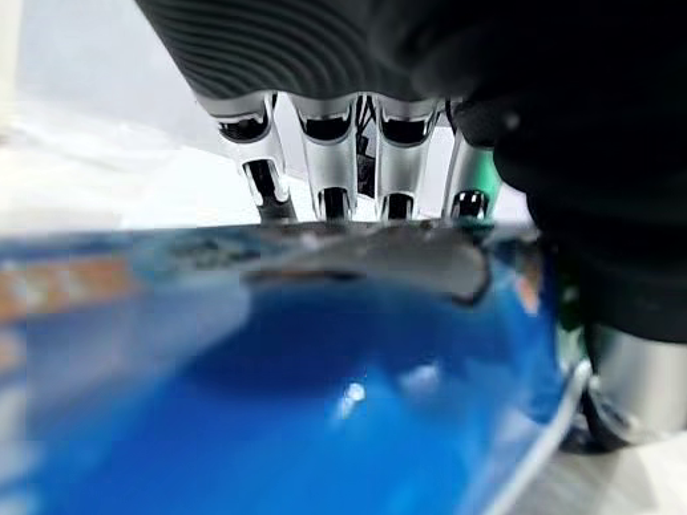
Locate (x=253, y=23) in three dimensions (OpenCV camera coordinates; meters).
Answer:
(-0.013, -0.035, 0.065)

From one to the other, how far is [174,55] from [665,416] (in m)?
0.151

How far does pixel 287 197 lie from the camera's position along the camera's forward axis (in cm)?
15.8

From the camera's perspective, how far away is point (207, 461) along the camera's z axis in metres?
0.069

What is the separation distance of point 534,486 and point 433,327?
116 millimetres

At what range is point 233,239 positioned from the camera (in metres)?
0.098

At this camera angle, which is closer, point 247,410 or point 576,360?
point 247,410

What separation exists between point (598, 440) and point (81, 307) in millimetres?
173

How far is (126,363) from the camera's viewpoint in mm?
71

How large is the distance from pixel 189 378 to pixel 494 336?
0.057 meters

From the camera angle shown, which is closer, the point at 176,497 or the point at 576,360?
the point at 176,497

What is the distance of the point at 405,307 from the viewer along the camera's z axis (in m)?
0.080

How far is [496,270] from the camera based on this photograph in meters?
0.091

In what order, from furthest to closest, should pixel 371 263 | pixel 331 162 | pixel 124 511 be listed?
pixel 331 162, pixel 371 263, pixel 124 511

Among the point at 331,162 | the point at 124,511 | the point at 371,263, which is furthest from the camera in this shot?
the point at 331,162

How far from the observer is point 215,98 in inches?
3.83

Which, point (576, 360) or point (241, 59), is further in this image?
point (576, 360)

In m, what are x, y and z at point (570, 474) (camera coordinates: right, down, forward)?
(0.088, 0.084, 0.152)

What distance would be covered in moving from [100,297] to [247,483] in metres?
0.045

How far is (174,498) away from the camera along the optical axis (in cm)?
6.9

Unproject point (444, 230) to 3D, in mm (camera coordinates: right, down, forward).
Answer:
(25, -7, 102)

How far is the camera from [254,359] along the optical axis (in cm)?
7.4

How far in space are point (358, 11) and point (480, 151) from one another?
79 mm
